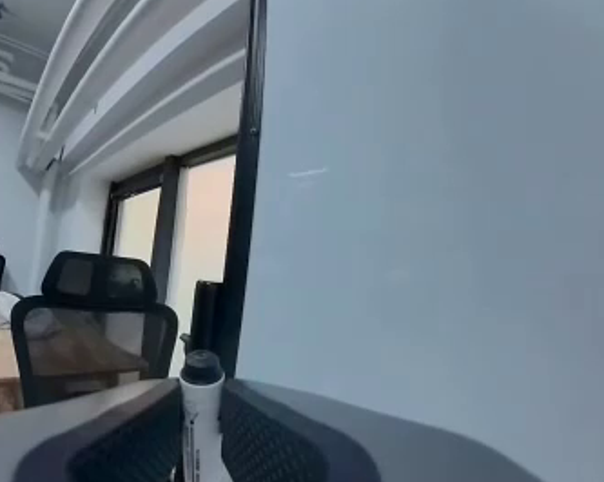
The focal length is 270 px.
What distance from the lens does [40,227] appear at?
68.58 inches

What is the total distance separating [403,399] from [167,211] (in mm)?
1505

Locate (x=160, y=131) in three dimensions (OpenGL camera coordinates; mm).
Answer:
(-633, 533, -1117)

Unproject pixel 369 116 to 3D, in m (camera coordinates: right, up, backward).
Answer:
(0.042, 0.071, -0.159)

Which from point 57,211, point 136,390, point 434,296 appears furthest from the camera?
point 57,211

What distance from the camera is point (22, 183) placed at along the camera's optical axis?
1.749m

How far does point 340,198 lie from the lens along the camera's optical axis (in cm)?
16.2

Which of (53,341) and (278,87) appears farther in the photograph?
(53,341)

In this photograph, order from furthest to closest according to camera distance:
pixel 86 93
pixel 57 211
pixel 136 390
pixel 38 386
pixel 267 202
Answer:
pixel 57 211, pixel 86 93, pixel 38 386, pixel 267 202, pixel 136 390

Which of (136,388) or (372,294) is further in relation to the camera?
(372,294)

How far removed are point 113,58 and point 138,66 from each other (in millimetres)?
126

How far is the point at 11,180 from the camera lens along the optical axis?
5.413ft

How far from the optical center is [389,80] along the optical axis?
156 mm

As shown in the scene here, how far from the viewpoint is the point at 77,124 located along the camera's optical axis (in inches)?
48.32

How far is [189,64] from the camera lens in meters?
0.996

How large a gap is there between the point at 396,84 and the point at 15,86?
3.199 metres

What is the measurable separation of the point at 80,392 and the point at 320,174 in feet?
2.887

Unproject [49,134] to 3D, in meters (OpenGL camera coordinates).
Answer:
(-1.714, 0.807, -1.324)

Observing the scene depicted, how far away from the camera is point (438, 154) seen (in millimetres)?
140

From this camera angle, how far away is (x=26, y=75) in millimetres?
1490

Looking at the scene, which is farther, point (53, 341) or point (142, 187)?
point (142, 187)

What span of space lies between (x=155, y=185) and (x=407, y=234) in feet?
5.638
